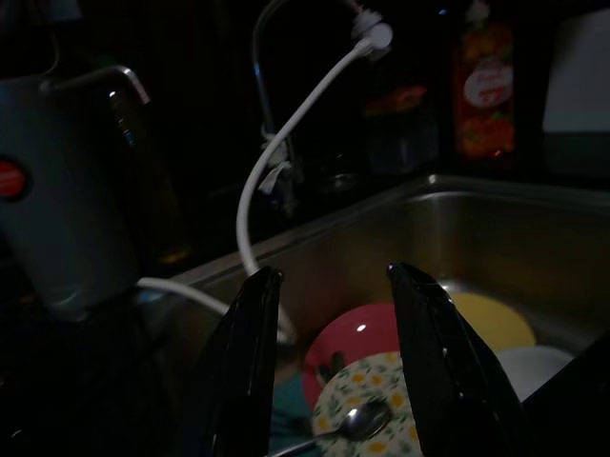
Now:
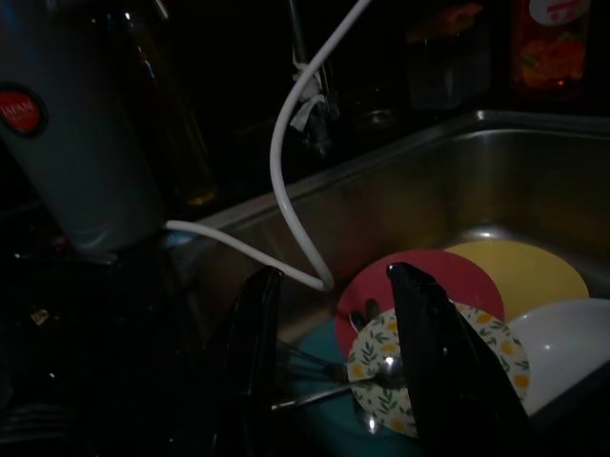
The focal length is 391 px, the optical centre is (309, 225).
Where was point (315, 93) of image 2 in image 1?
[282, 160]
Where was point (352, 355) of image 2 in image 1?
[317, 408]
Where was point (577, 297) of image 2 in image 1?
[525, 345]
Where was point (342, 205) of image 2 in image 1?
[308, 261]
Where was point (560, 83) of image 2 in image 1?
[496, 154]
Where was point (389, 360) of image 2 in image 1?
[353, 412]
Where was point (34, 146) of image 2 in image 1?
[16, 209]
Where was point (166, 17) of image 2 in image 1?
[147, 101]
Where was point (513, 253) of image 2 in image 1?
[468, 305]
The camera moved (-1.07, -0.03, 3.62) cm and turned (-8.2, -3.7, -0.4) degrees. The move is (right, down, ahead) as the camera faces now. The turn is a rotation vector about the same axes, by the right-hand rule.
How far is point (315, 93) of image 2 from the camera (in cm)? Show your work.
Same point in image 1: (282, 160)
Lens distortion: small
With the camera's turn undone = (282, 160) rotated by (8.2, 3.7, 0.4) degrees = (308, 101)
Disparity in y = 101 - 93 = 8 px, too small to triangulate
Depth: about 50.7 cm
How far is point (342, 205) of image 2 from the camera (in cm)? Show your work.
Same point in image 1: (308, 261)
Lens distortion: small
With the camera's turn undone = (308, 261) rotated by (8.2, 3.7, 0.4) degrees = (333, 205)
Disparity in x = 333 - 342 = -9 px, too small to triangulate
Depth: about 53.2 cm
